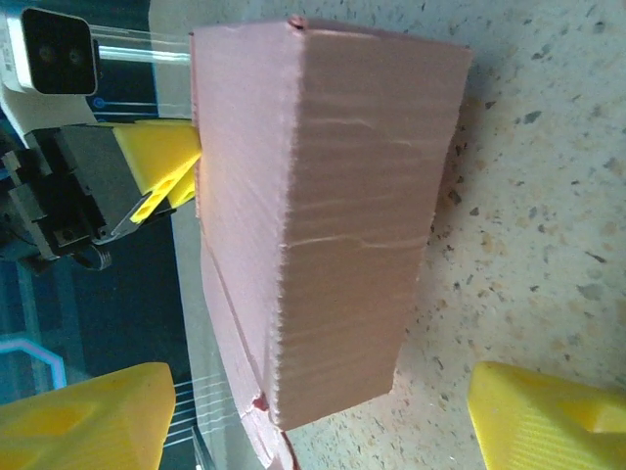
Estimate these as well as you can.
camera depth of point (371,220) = 0.087 m
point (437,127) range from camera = 0.083 m
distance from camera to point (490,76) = 0.092 m
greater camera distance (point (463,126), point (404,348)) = point (404,348)
